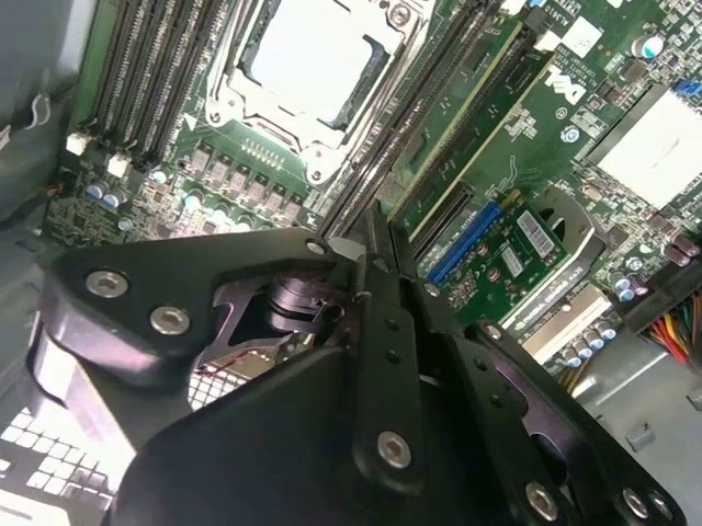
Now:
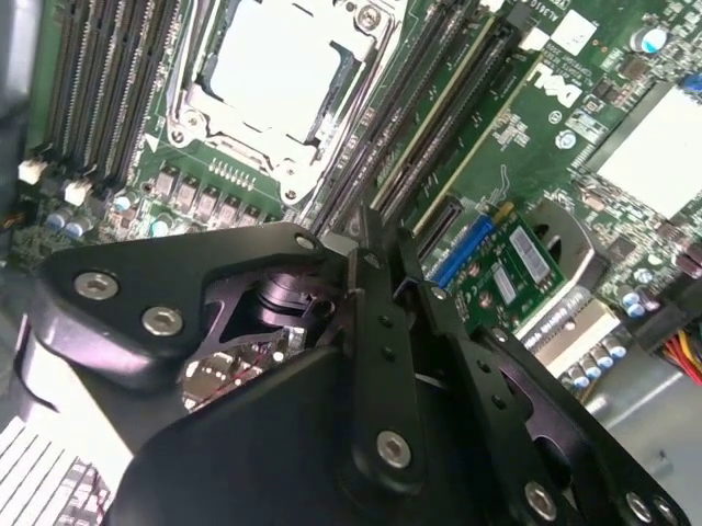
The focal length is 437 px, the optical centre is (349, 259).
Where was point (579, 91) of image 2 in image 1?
[584, 90]
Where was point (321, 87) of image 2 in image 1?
[353, 76]
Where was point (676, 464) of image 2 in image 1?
[657, 434]
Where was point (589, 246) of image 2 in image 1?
[591, 225]
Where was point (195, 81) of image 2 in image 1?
[237, 66]
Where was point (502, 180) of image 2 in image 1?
[511, 169]
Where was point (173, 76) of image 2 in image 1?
[216, 60]
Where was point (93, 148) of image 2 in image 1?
[135, 125]
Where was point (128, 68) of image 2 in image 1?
[175, 51]
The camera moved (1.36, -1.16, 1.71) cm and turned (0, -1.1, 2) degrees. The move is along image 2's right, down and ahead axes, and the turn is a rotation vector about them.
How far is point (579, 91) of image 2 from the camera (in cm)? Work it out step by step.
In image 1: (584, 90)
Lens distortion: small
Corrected for the turn = (584, 90) rotated by (0, 1.1, -2) degrees = (589, 80)
Disparity in y = 80 - 91 = -11 px
Pixels from centre = 80 - 259 = -179 px
Depth = (focal length * move down - pixels from centre * move ahead) / disparity = (437 * (-1.16) - (-179) * 1.71) / (-11) = (-506.92 - (-306.09)) / (-11) = -200.83 / (-11) = 18.3 cm
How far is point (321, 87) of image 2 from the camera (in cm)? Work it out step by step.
In image 1: (353, 76)
Lens distortion: small
Corrected for the turn = (353, 76) rotated by (0, 1.1, -2) degrees = (355, 76)
Disparity in x = 355 - 321 = 34 px
Pixels from centre = 355 - 349 = 6 px
Depth = (focal length * move right - pixels from centre * move ahead) / disparity = (437 * 1.36 - 6 * 1.71) / 34 = (594.32 - 10.26) / 34 = 584.06 / 34 = 17.2 cm
